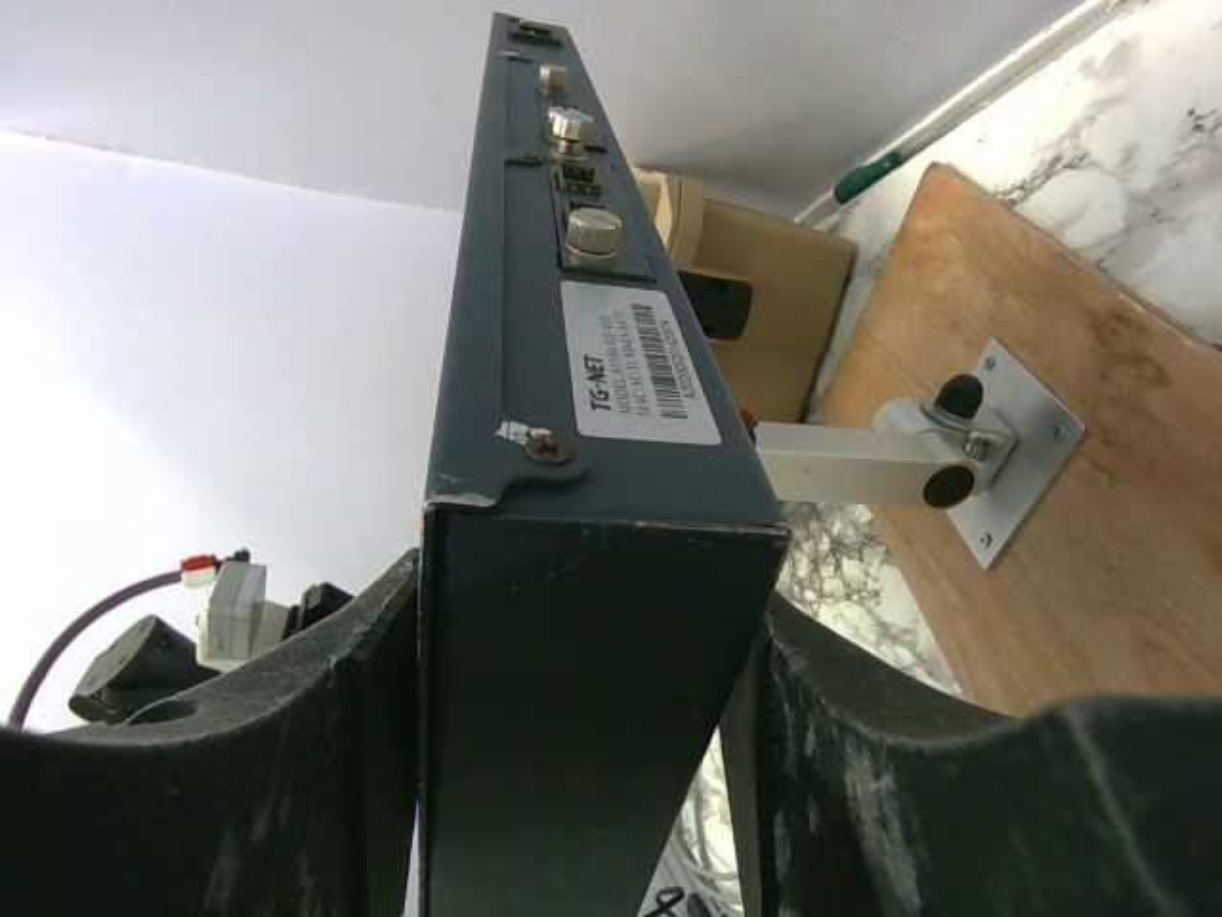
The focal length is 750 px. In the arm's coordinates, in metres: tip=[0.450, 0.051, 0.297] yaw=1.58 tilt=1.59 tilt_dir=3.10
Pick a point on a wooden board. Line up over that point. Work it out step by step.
Wooden board: pixel (1100, 600)
Spot straight below the gripper: right of the picture
Gap right in the picture ≈ -0.109 m
Gap up in the picture ≈ 0.103 m
Picture right, in the arm's axes = (cos(yaw), sin(yaw)) = (cos(1.58), sin(1.58)) = (-0.009, 1.000)
Picture up, in the arm's axes = (-sin(yaw), cos(yaw)) = (-1.000, -0.009)
Move = gap right × picture right + gap up × picture up = -0.109 × (-0.009, 1.000) + 0.103 × (-1.000, -0.009) = (-0.102, -0.110) m
New position = tip + move = (0.450, 0.051) + (-0.102, -0.110) = (0.348, -0.059) m
Distance to move = √((-0.102)² + (-0.110)²) = 0.150 m
Lined up before moving (within 0.02 m)? 0.150 ≥ 0.02, so no
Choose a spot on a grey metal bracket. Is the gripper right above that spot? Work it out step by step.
Grey metal bracket: pixel (1051, 430)
Spot straight below the gripper: right of the picture
Gap right in the picture ≈ -0.085 m
Gap up in the picture ≈ 0.193 m
Picture right, in the arm's axes = (cos(yaw), sin(yaw)) = (cos(1.58), sin(1.58)) = (-0.009, 1.000)
Picture up, in the arm's axes = (-sin(yaw), cos(yaw)) = (-1.000, -0.009)
Move = gap right × picture right + gap up × picture up = -0.085 × (-0.009, 1.000) + 0.193 × (-1.000, -0.009) = (-0.192, -0.087) m
New position = tip + move = (0.450, 0.051) + (-0.192, -0.087) = (0.258, -0.036) m
Distance to move = √((-0.192)² + (-0.087)²) = 0.211 m
Lined up (within 0.02 m)? 0.211 ≥ 0.02, so no
